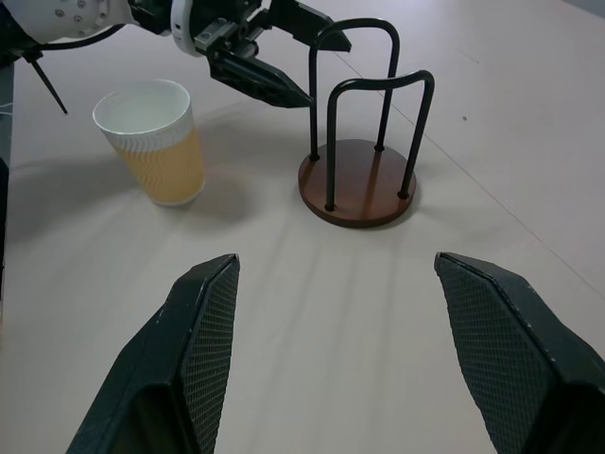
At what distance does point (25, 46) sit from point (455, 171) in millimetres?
372

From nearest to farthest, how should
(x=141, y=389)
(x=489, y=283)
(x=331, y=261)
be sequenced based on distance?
(x=141, y=389) → (x=489, y=283) → (x=331, y=261)

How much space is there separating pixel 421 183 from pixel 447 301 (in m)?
0.258

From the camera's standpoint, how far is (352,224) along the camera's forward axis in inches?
12.06

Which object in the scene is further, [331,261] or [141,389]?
[331,261]

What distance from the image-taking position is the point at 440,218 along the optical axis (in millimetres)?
313

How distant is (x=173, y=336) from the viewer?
0.214 feet

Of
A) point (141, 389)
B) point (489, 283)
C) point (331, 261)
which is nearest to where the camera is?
point (141, 389)

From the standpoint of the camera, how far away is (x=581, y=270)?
28.1 centimetres

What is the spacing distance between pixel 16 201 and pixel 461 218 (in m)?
0.385

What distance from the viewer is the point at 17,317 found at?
0.260 meters

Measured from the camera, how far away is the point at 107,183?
13.37 inches

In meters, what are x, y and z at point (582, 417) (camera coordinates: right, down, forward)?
(0.045, 0.030, 0.058)

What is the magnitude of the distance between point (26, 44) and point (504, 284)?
0.357m

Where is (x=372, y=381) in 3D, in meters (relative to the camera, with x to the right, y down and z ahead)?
(0.048, 0.098, 0.234)

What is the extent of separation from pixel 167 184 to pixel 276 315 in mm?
133

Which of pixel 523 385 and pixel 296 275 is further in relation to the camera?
pixel 296 275

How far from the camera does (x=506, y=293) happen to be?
74mm

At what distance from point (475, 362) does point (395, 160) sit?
290 mm

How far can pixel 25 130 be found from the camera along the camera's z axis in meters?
0.380

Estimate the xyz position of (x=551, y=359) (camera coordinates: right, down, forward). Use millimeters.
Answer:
(42, 22, 60)

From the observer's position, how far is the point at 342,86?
0.240 m
